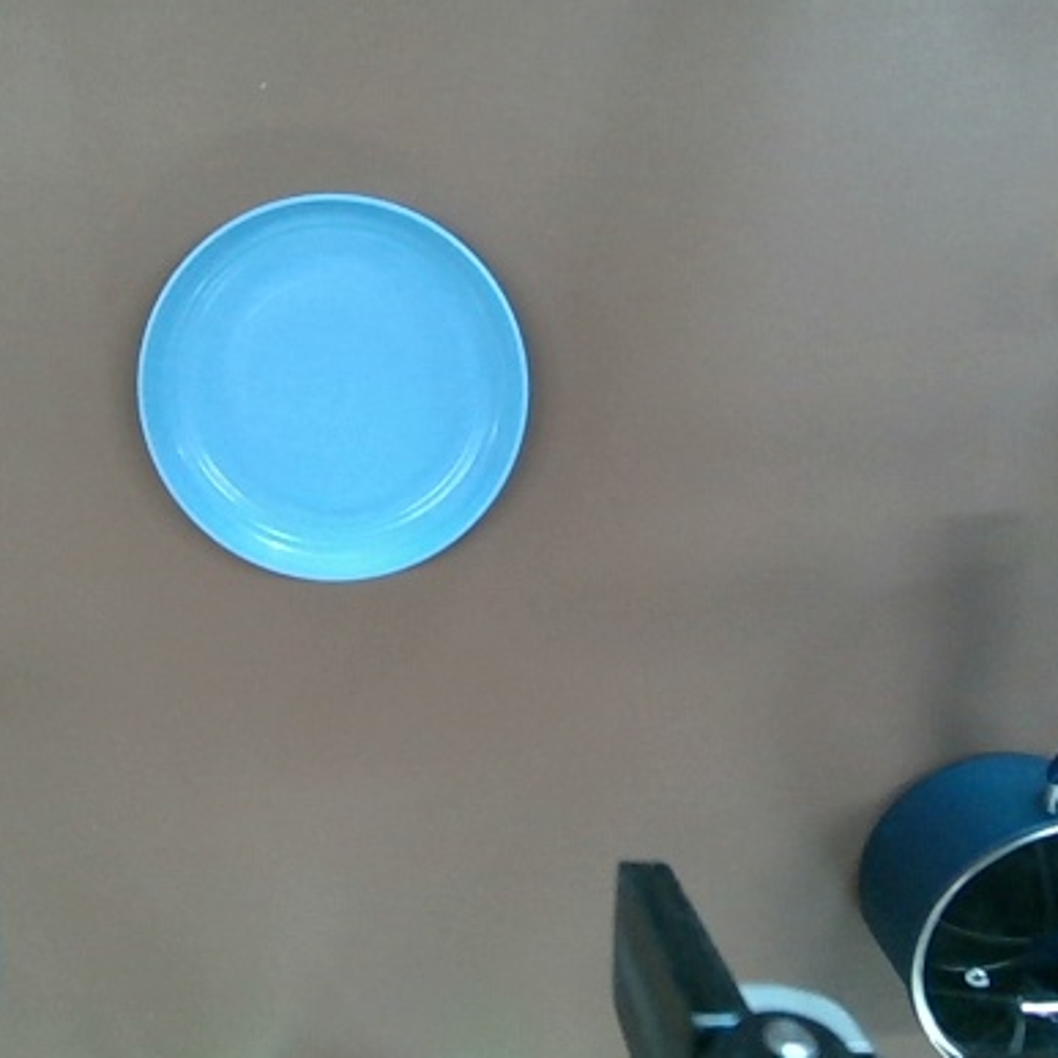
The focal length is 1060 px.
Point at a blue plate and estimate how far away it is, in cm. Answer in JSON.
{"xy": [332, 354], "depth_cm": 55.3}
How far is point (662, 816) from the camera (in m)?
0.63
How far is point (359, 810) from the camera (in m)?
0.63
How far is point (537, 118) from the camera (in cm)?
52.7
